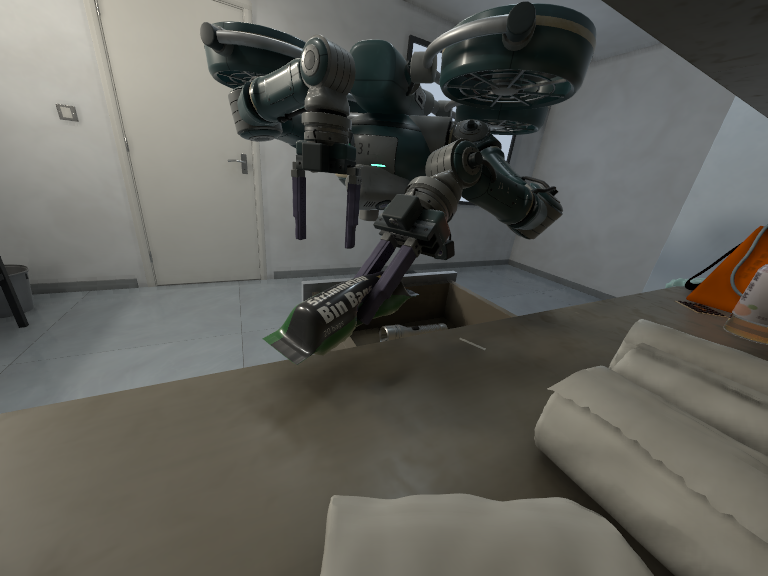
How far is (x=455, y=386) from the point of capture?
29.1 cm

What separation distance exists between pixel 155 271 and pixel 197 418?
2666mm

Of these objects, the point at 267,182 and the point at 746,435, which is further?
the point at 267,182

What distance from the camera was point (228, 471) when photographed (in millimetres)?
188

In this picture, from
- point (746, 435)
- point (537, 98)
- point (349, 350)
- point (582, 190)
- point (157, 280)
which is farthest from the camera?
point (582, 190)

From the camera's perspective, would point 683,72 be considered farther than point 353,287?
Yes

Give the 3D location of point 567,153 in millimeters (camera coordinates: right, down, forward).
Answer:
(2183, -1600, 3312)

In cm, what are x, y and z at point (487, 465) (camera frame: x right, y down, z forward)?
(7.8, 13.5, 21.1)

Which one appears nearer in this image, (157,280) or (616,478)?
(616,478)

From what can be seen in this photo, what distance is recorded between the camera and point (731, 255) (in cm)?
61.2

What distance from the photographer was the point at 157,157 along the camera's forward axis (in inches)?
79.19

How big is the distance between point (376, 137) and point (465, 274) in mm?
3070

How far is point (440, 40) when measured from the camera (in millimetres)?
418

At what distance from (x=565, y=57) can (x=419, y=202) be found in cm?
32.3

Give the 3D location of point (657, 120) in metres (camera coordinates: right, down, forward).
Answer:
(2.548, -1.561, 2.594)

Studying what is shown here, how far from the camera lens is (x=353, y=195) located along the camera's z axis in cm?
41.4

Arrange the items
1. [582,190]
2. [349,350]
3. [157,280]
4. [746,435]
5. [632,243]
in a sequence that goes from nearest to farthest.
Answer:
1. [746,435]
2. [349,350]
3. [157,280]
4. [632,243]
5. [582,190]

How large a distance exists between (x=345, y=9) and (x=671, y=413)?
305.1 centimetres

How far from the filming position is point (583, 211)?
3210 millimetres

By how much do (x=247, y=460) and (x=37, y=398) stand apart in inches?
68.01

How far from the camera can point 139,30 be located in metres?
1.755

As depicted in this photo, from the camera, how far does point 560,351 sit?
1.239 feet

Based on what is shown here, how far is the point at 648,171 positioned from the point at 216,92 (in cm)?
383.1
